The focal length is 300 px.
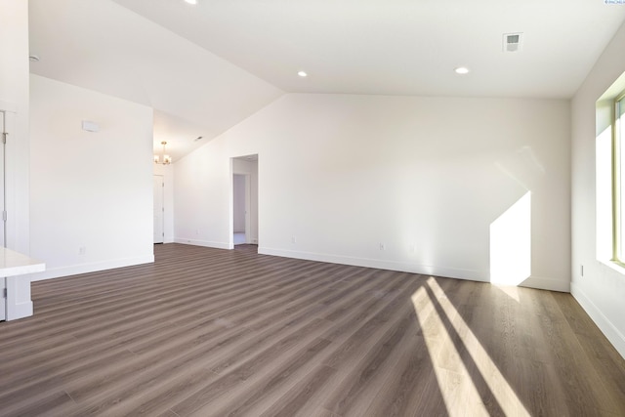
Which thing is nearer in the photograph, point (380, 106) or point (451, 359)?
point (451, 359)

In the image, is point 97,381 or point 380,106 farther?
point 380,106

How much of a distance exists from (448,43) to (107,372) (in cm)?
404

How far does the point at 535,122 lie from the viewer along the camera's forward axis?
14.4ft

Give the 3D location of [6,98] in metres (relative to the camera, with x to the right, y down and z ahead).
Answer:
(-3.19, -1.15, 3.18)

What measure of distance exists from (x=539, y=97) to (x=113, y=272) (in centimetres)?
716

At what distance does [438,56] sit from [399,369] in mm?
3157

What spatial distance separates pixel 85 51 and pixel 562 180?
685cm

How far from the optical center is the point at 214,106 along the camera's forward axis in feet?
21.3

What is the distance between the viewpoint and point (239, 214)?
13195mm

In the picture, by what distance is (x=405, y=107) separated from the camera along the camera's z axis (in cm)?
532

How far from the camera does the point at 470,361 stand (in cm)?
235

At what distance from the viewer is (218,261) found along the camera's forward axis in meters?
6.39

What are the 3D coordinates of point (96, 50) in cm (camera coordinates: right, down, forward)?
(-302, -221, 425)

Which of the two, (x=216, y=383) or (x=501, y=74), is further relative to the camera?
(x=501, y=74)

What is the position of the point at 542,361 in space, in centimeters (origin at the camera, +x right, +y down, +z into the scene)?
(178, 119, 236)

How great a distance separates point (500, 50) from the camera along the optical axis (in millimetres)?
2986

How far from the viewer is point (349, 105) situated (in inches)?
234

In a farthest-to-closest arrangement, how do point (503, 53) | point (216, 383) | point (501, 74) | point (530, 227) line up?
point (530, 227), point (501, 74), point (503, 53), point (216, 383)

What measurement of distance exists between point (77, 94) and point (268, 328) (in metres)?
5.10

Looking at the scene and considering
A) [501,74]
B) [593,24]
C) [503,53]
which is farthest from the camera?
[501,74]

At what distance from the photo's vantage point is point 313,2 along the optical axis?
2.73 m

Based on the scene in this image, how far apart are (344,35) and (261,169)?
4.39 metres
